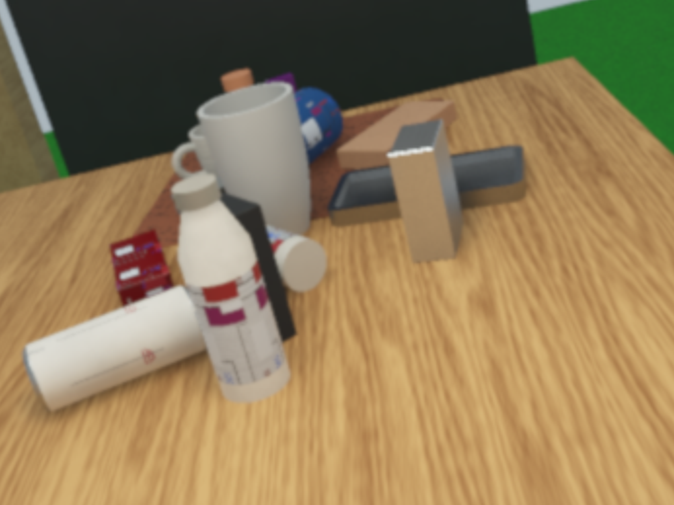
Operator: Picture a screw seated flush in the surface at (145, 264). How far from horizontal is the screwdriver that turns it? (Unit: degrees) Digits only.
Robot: 90
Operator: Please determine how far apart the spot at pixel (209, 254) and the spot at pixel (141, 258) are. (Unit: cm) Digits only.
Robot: 23.7
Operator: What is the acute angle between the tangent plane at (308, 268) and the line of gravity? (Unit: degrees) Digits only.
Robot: 0
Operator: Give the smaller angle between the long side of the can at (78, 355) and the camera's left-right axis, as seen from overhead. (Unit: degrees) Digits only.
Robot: 22
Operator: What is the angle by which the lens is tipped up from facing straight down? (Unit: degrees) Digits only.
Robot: 66
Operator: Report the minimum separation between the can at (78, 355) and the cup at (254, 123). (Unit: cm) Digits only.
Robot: 14.4
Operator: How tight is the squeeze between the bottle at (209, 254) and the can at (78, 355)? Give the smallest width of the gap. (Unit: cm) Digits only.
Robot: 3.3
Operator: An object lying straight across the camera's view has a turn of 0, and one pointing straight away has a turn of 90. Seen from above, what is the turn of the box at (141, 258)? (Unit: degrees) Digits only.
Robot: 73
